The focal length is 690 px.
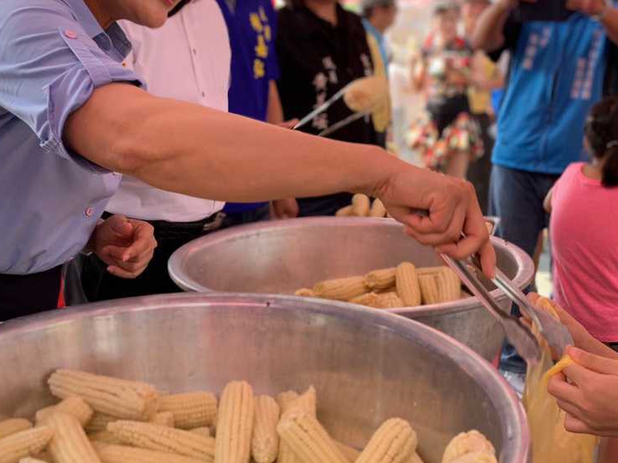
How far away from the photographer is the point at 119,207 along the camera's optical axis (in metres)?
1.68

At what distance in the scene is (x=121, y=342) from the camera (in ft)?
4.00

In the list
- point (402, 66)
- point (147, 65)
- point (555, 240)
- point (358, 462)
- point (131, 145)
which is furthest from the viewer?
point (402, 66)

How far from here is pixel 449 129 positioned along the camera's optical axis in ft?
18.9

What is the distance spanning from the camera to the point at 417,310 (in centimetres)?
122

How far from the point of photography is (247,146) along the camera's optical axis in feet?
2.63

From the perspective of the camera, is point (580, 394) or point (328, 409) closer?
point (580, 394)

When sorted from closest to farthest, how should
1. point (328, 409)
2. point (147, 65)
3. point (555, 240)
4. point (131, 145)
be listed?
point (131, 145) < point (328, 409) < point (147, 65) < point (555, 240)

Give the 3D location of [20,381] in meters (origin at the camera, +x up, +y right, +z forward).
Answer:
(-0.24, -0.47, 1.15)

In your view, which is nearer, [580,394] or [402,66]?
[580,394]

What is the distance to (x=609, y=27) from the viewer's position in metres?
2.48

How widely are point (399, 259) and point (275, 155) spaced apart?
1.18 meters

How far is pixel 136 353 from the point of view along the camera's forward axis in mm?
1232

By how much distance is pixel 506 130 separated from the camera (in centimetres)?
278

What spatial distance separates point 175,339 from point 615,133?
1493 mm

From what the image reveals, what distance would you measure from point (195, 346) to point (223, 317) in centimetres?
8

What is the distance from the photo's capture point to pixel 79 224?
1.22 meters

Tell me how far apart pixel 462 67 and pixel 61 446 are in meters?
5.28

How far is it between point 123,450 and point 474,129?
5.11m

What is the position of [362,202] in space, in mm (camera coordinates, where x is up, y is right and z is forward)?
(88, 159, 2045)

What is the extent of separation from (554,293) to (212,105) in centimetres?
106

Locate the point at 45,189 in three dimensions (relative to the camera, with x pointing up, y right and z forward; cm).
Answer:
(7, -42, 111)

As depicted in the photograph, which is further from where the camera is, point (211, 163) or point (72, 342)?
point (72, 342)
